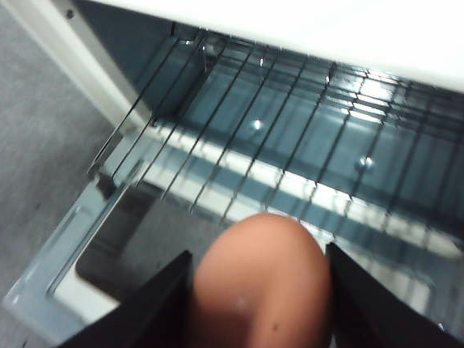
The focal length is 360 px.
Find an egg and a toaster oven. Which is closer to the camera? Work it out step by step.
Egg: pixel (261, 301), depth: about 9.0 cm
Toaster oven: pixel (236, 127), depth: about 33.7 cm
Comparison: 9.0 < 33.7
Closer to the camera: egg
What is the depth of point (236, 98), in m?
0.35
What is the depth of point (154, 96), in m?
0.31
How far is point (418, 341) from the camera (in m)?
0.07
